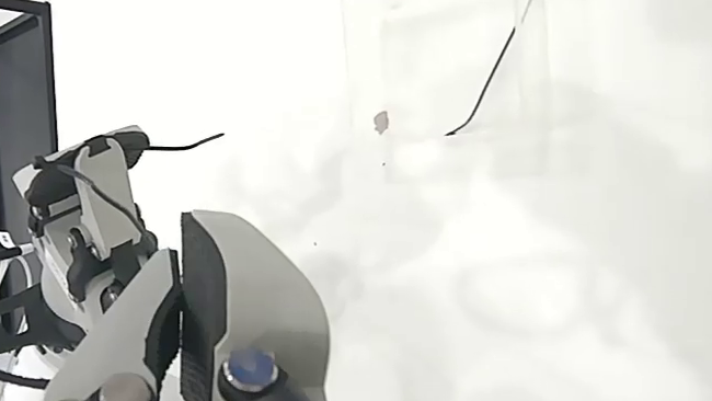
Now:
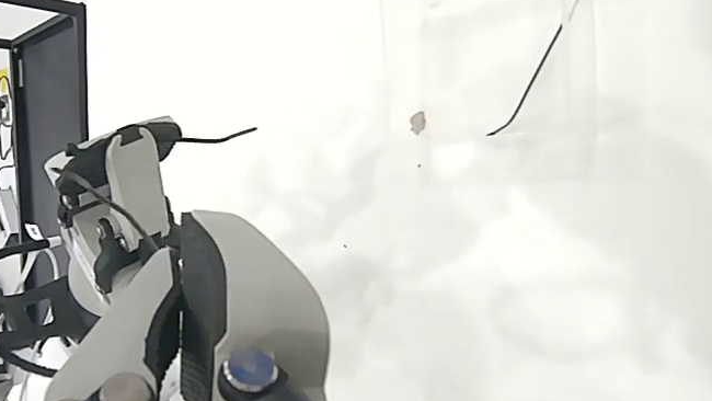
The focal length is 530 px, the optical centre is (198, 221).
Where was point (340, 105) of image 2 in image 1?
[306, 105]
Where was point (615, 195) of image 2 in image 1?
[570, 189]
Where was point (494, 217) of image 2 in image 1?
[457, 212]
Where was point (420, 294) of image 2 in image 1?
[388, 288]
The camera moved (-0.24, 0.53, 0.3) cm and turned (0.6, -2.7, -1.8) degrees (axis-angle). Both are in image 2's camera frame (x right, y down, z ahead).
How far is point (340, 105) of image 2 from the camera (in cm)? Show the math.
Match in image 1: (306, 105)
Lens distortion: small
With the camera's turn undone = (306, 105) rotated by (-0.6, 2.7, 1.8) degrees = (336, 113)
Disparity in y = 113 - 105 = 8 px, too small to triangulate
Estimated depth ~ 37.5 cm
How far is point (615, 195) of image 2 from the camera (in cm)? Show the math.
Match in image 1: (570, 189)
Lens distortion: too large to triangulate
Estimated depth ~ 25.1 cm
